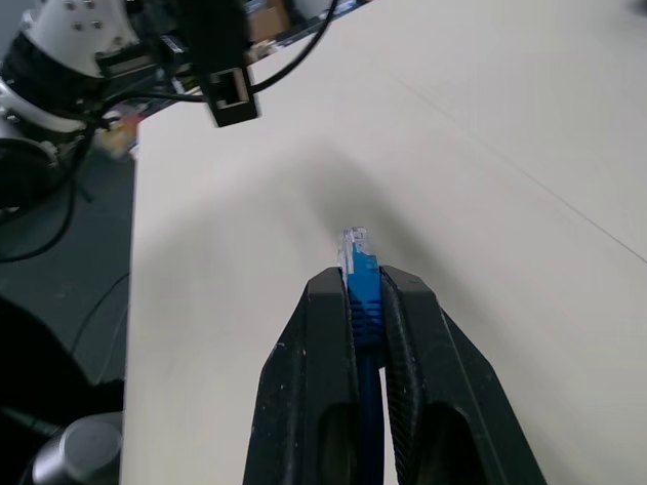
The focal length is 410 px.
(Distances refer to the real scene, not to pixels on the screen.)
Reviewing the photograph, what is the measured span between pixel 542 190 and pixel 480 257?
8.0 cm

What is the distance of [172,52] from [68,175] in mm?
156

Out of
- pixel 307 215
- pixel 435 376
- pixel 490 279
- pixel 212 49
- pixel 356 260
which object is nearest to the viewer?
pixel 435 376

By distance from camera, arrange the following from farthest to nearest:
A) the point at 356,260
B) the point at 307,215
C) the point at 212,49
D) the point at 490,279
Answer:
the point at 307,215 → the point at 490,279 → the point at 212,49 → the point at 356,260

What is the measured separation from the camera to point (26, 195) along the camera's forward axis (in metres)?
0.289

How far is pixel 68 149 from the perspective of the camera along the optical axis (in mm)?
292

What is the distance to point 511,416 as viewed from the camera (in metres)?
0.059

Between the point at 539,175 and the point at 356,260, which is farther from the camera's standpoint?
the point at 539,175

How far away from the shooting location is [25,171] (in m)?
0.278

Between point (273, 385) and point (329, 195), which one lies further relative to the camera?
point (329, 195)

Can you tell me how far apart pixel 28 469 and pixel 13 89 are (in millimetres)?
353

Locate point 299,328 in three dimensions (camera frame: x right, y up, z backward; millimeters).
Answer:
(-4, -15, -72)

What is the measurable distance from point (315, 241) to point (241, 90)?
0.172m

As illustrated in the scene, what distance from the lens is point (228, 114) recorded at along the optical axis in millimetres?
228

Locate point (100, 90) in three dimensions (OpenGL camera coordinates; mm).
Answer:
(-149, 102, -265)

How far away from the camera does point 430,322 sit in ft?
0.230

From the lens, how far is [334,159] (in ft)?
1.433

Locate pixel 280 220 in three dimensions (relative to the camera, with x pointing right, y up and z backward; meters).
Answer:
(-0.043, 0.021, -0.398)

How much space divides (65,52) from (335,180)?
0.247 metres

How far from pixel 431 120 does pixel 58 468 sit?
500mm

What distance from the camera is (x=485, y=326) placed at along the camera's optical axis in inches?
10.13

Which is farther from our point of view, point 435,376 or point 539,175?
point 539,175

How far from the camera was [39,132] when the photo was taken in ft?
0.893
